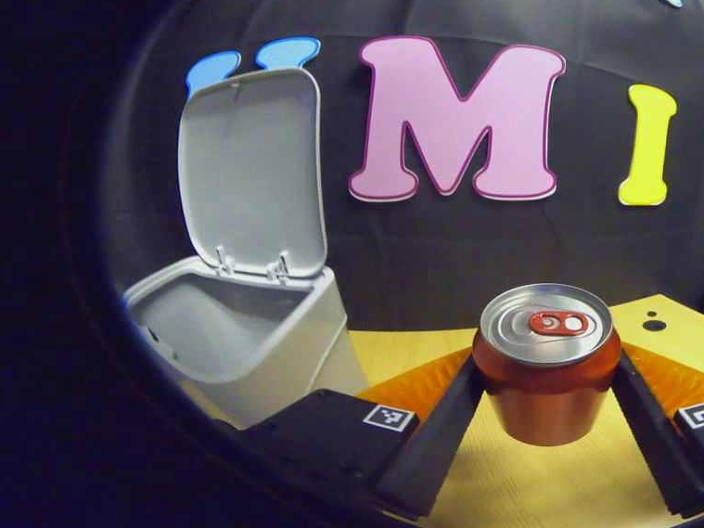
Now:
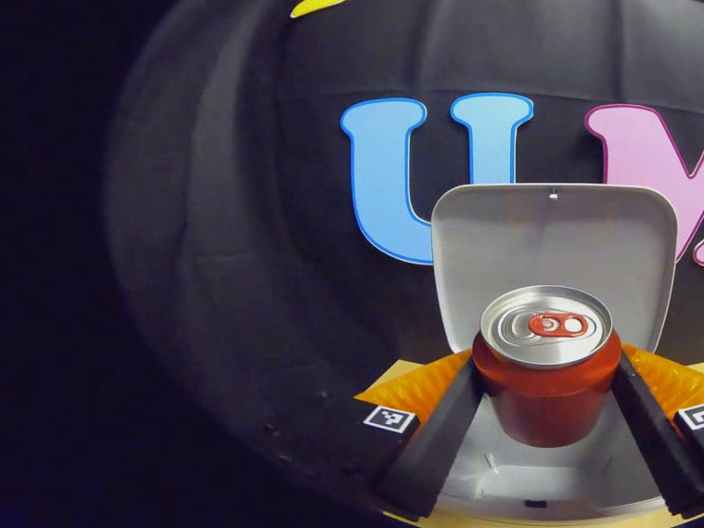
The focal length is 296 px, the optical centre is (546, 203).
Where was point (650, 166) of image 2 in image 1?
[417, 89]
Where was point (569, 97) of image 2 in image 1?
[358, 36]
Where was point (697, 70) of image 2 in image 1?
[492, 4]
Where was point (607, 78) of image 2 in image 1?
[392, 15]
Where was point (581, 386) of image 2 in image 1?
on the gripper
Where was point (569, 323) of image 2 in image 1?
on the gripper
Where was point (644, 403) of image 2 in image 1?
on the gripper
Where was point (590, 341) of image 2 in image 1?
on the gripper
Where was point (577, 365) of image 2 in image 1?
on the gripper
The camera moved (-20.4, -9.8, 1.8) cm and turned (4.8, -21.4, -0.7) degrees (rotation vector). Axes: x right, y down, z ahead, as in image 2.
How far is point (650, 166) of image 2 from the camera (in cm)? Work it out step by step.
Same point in image 1: (417, 89)
Lens distortion: too large to triangulate
Depth by eye ≈ 45.3 cm
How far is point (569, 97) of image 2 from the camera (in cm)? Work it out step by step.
Same point in image 1: (358, 36)
Lens distortion: too large to triangulate
Depth by eye ≈ 44.1 cm
